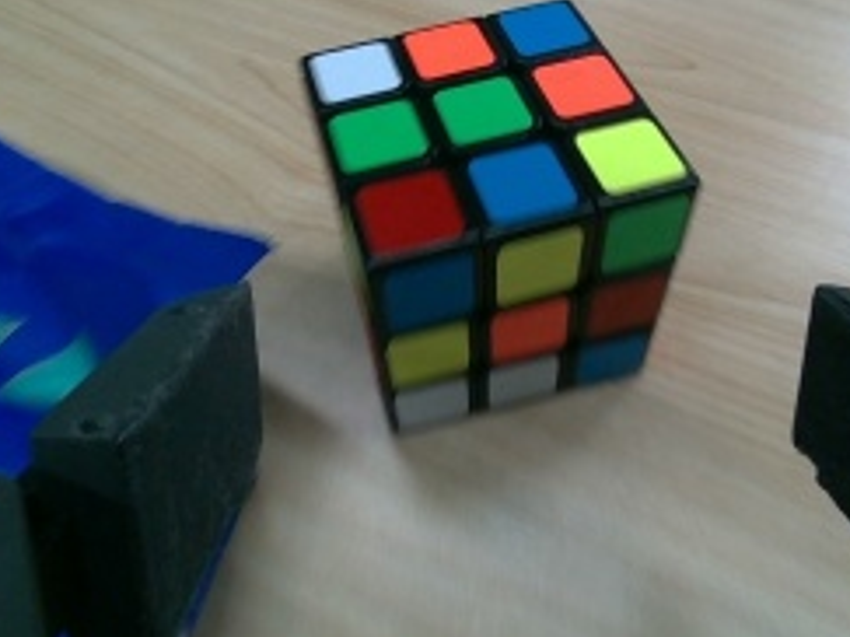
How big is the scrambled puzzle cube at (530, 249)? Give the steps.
Physical size ~ 7.5 cm
Opposite edges: (474, 18), (564, 386)
Apparent size = sqrt((564 - 474)**2 + (386 - 18)**2) = 379 px
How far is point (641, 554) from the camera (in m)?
0.14
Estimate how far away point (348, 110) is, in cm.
13.2
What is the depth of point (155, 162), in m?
0.21
